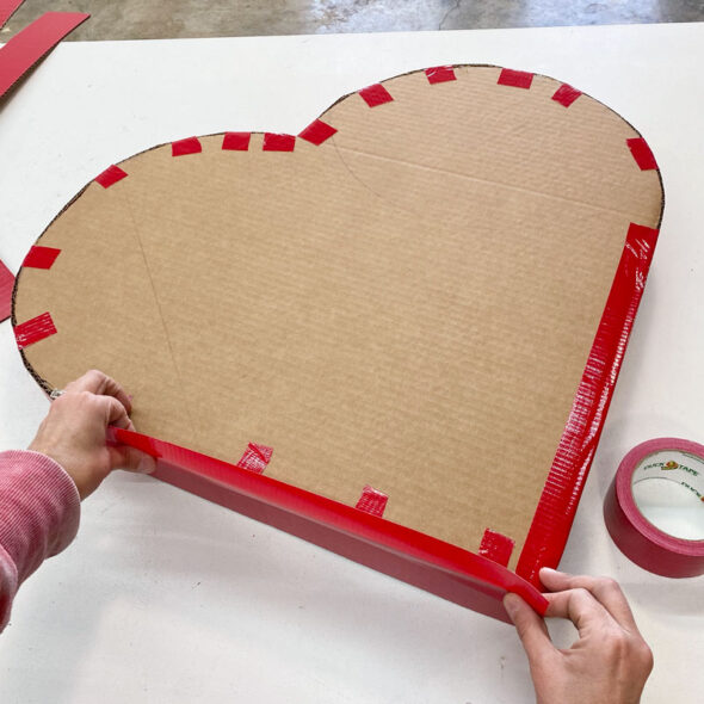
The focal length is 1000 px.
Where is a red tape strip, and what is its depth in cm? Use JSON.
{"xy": [587, 409], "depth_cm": 77.6}
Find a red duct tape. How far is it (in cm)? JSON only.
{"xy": [341, 528], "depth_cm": 73.4}
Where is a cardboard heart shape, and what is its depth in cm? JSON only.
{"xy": [371, 304], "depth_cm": 83.8}
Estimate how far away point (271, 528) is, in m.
0.792
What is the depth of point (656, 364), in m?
0.851
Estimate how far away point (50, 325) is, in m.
0.837
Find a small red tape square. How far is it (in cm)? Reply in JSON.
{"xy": [34, 331], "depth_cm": 83.4}
